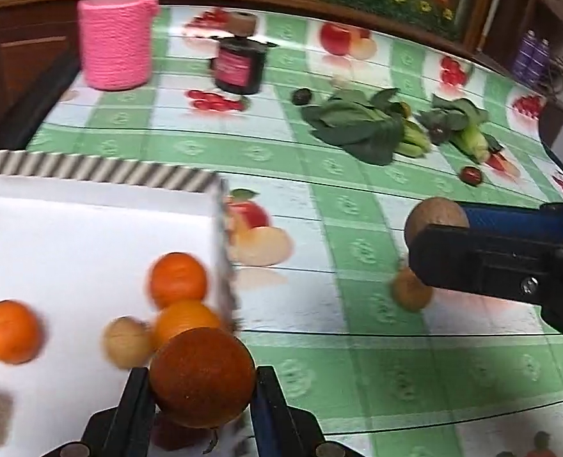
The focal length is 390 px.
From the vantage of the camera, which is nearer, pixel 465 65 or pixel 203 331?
pixel 203 331

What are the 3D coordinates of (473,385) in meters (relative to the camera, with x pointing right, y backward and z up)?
(0.128, -0.217, -0.093)

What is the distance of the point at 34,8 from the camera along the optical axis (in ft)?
2.910

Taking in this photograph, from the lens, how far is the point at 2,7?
0.839m

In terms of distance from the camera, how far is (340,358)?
0.687 feet

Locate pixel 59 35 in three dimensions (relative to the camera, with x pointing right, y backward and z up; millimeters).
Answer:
(-643, -977, 628)

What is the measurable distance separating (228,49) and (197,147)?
143mm

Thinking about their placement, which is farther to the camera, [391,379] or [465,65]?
[465,65]

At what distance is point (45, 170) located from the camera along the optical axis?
212mm

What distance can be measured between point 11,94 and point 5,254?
1.230 meters

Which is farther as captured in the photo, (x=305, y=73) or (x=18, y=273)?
(x=305, y=73)

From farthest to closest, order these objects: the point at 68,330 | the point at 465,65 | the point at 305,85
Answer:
the point at 465,65 > the point at 305,85 > the point at 68,330

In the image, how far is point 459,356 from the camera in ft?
0.761

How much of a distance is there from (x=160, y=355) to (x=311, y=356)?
12.2 centimetres

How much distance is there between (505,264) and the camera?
0.300 ft

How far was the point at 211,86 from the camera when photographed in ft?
1.402

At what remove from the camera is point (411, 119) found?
1.643 ft

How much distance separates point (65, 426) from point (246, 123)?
0.308 metres

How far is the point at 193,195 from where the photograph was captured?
0.807ft

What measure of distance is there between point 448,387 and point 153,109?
1.136 ft

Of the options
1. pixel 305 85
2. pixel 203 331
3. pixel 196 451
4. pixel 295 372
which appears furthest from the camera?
pixel 305 85

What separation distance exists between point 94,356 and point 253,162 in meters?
0.210

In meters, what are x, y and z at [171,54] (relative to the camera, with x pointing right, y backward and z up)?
(-0.137, -0.484, 0.239)
